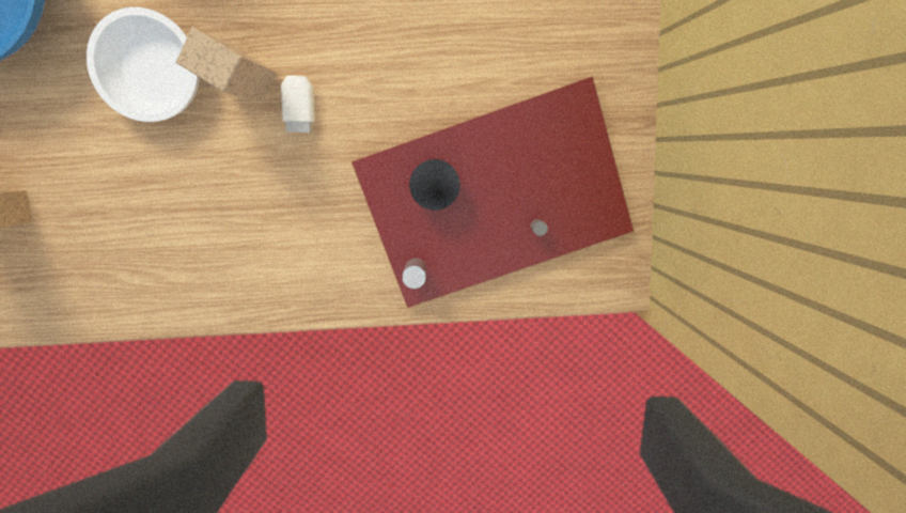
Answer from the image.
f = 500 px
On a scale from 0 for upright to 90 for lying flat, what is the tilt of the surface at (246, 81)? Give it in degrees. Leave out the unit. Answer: 0
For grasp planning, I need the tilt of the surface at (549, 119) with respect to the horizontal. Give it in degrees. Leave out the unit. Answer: 0
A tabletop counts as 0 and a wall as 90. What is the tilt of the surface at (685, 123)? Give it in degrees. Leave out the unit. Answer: 90
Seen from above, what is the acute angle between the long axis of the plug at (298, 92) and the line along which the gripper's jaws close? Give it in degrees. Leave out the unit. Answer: 89
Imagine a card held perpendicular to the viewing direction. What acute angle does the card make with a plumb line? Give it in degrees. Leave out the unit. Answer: 78
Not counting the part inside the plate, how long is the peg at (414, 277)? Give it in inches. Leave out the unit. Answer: 1
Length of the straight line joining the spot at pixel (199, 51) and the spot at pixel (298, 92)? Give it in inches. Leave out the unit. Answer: 3
